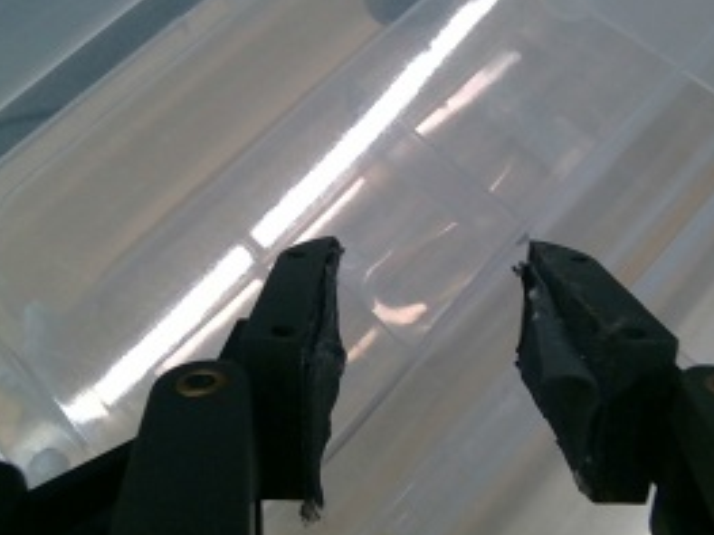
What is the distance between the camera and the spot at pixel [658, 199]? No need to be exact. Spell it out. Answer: two hundred seventy-two millimetres
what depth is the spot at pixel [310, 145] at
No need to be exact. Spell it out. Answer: two hundred ninety-nine millimetres
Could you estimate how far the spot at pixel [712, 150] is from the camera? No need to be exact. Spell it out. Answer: two hundred seventy-eight millimetres
